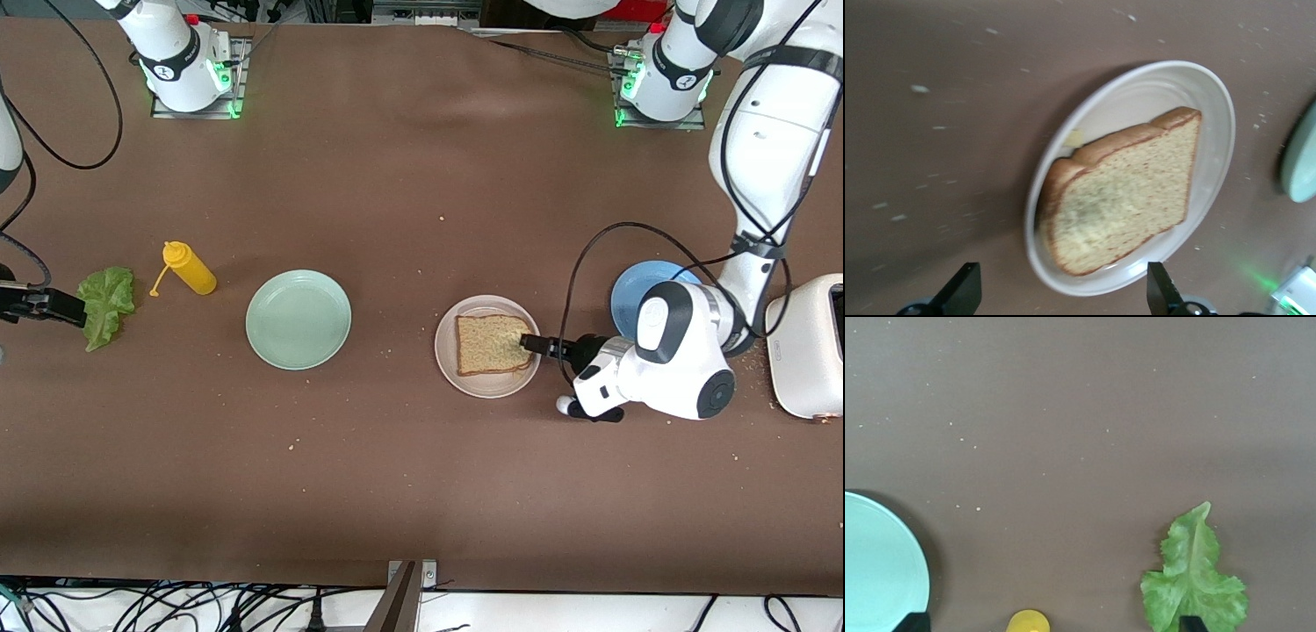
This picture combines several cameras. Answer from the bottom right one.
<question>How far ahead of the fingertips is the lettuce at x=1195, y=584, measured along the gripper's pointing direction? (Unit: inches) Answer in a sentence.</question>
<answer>The remaining forward travel before the fingers are even with the lettuce at x=1195, y=584 is 11.3 inches.</answer>
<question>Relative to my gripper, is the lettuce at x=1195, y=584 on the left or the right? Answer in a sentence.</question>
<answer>Relative to the end effector, the lettuce at x=1195, y=584 falls on the right.</answer>
